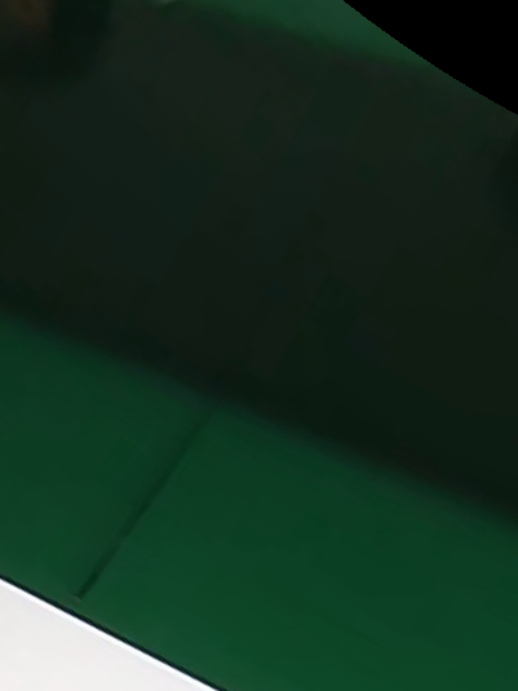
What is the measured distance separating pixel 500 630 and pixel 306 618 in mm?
128

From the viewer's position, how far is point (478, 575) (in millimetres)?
662

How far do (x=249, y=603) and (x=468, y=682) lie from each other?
15.3 cm

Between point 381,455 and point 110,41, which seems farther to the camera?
point 110,41

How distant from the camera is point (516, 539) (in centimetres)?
67.3

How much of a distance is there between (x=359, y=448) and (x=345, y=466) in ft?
0.055

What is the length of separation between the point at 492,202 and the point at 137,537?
0.332 meters

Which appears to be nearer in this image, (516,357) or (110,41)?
(516,357)

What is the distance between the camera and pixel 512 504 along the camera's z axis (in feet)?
2.244

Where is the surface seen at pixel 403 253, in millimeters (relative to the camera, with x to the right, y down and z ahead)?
(99, -62, 689)

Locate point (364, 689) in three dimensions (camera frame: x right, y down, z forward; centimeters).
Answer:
(7.2, 23.2, 63.9)

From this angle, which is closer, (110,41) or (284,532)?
(284,532)

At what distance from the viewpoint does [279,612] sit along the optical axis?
65.4cm

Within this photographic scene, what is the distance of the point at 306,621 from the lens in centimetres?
65.3

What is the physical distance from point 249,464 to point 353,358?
0.106m

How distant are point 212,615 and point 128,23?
2.523 feet

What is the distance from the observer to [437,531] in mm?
676

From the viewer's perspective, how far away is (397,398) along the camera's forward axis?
701 millimetres

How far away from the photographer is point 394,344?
0.699 m

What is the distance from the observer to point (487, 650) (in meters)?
0.641

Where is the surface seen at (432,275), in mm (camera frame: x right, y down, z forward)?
(119, -47, 692)
